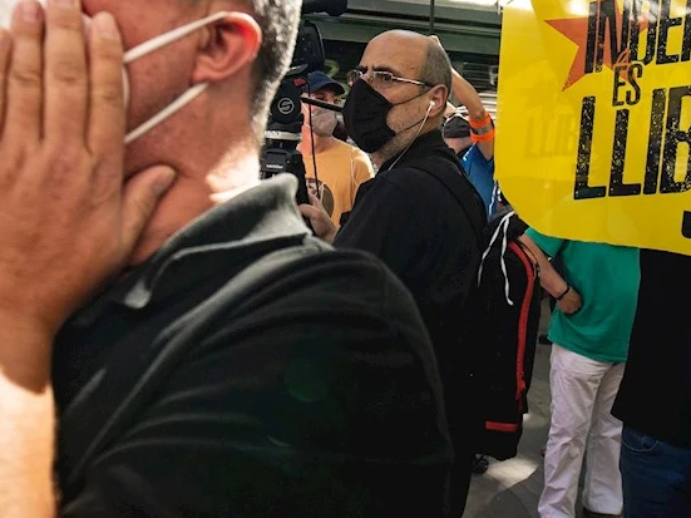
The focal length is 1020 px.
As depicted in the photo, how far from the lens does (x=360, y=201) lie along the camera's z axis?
3.36m

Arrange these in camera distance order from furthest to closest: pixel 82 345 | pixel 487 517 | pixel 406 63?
pixel 487 517
pixel 406 63
pixel 82 345

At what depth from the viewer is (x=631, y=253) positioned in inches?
190

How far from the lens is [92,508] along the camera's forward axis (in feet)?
2.83

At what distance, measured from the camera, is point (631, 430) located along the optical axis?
3.12 meters

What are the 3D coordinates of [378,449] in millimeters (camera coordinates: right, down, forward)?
(31, 182, 983)

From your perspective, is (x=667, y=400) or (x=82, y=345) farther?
(x=667, y=400)

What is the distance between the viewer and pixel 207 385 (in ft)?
3.06

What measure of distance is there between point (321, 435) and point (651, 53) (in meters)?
2.44

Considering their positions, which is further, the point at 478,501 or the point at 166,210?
the point at 478,501

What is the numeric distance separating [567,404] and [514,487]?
853 millimetres

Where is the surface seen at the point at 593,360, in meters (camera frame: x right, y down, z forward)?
(1.19, 0.48, 4.95)

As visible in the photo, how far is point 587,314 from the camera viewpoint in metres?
4.96

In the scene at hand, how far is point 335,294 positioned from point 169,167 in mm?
258

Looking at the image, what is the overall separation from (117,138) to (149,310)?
6.9 inches

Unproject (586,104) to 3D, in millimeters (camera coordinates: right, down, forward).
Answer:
(733, -472, 3116)

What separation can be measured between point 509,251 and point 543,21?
0.86m

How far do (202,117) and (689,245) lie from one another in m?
2.13

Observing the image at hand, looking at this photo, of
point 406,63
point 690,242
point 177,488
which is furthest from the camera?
point 406,63

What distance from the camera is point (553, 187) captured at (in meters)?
3.12

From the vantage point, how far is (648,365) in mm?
3088

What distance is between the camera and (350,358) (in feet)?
3.20
